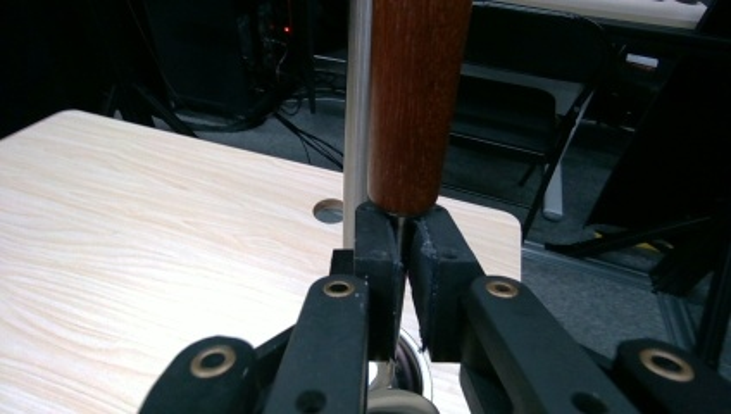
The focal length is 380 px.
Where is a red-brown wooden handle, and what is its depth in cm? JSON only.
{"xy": [419, 26], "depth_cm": 7.0}
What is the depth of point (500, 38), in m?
1.009
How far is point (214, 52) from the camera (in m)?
1.468
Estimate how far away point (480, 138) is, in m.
1.108
